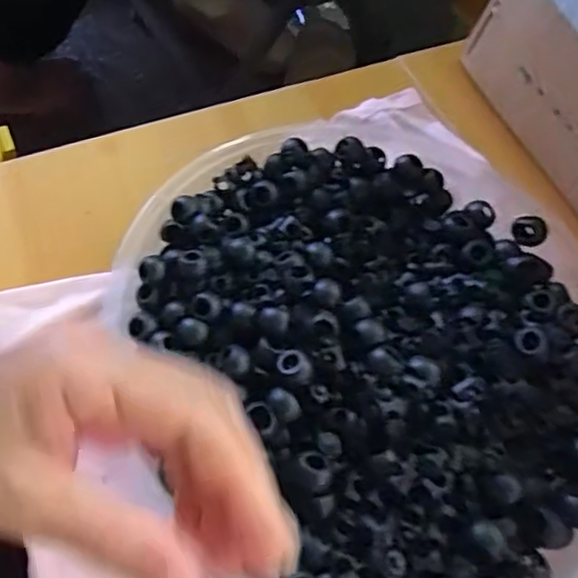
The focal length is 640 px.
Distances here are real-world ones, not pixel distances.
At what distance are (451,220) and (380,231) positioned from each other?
0.040m

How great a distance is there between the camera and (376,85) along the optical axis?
1.399ft

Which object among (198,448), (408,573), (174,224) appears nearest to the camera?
(198,448)

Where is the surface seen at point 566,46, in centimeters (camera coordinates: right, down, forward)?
(14.0, -13.0, 36.1)

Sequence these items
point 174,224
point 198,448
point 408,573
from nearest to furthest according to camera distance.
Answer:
point 198,448, point 408,573, point 174,224

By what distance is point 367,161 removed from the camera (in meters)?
0.361

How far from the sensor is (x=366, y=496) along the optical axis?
0.290 meters

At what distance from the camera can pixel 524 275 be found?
0.347m

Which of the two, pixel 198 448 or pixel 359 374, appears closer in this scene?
pixel 198 448

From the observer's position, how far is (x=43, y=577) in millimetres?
279

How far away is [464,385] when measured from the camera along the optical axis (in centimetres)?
30.2

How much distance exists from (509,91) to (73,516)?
0.346 metres

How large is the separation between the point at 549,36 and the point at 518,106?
49 millimetres

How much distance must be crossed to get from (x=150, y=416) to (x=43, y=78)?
75.4 centimetres

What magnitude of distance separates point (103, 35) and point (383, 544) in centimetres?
102.8

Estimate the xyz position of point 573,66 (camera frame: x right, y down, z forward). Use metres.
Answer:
(0.143, -0.119, 0.361)

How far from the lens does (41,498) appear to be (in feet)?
0.611

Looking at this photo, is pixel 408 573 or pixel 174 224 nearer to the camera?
pixel 408 573

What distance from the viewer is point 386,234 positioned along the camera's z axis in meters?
0.350

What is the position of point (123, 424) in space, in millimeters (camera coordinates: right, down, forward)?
(-51, 39, 194)

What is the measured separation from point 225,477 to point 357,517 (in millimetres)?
105

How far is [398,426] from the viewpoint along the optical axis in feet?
0.970
